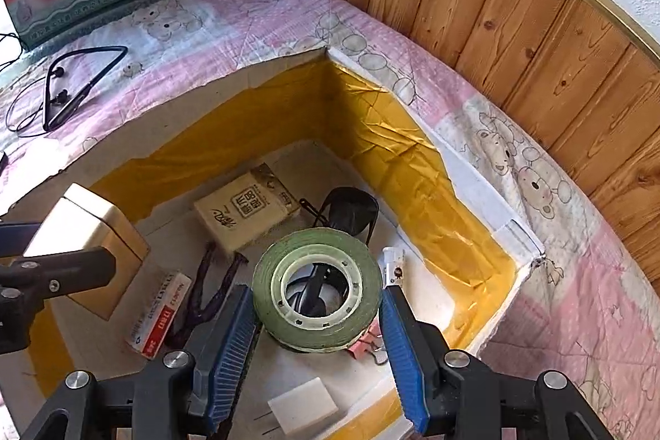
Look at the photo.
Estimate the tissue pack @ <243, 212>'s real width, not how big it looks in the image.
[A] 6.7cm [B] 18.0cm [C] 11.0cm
A
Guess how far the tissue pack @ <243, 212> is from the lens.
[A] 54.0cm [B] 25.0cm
B
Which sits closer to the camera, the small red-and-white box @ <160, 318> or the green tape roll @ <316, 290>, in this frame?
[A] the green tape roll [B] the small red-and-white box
A
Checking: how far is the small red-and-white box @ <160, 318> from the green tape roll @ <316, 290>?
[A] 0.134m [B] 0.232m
A
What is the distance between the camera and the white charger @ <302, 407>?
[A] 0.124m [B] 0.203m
B
